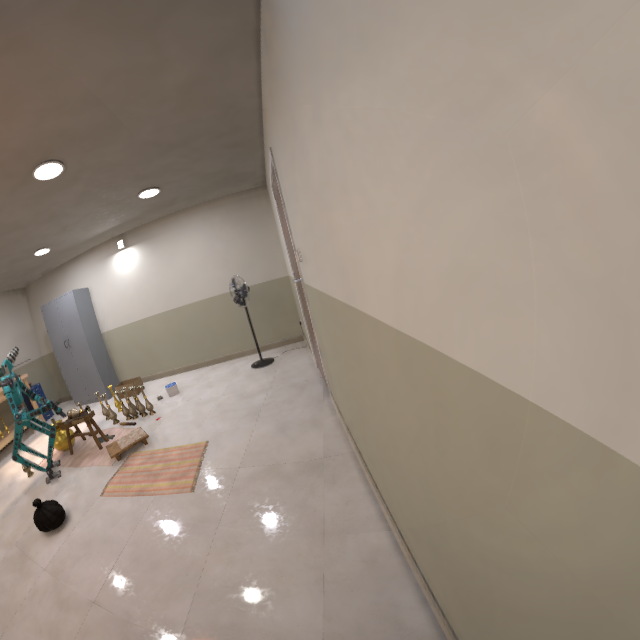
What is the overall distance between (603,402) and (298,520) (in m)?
1.388

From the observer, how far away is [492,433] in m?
0.247

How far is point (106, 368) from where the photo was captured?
343.3 cm

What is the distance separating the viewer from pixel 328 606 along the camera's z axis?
614 mm

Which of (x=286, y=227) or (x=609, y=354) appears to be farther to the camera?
(x=286, y=227)

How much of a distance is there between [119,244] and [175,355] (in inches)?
77.55

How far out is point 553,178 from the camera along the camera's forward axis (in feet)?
0.372

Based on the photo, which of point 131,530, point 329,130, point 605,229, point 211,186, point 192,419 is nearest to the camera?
point 605,229

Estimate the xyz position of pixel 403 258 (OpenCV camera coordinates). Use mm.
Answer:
(120, -88, 374)

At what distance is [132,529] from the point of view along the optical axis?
3.328ft

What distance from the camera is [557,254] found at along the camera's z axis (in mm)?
132

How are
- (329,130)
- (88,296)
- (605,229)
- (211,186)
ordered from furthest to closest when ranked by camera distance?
(88,296)
(211,186)
(329,130)
(605,229)

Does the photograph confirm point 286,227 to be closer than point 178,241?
Yes

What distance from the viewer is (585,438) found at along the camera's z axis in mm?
121

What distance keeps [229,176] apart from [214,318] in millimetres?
2023

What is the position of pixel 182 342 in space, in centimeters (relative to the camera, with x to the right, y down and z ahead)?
(-210.4, 34.4, 381.7)

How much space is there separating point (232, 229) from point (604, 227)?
4.028m

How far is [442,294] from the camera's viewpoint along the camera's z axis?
0.300 meters

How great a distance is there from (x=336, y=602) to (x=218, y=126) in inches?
114.08

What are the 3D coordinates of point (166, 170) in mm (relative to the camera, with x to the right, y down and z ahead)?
(-1481, -1442, 2075)

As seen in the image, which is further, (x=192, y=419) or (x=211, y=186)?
(x=211, y=186)

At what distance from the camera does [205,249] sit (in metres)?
3.632
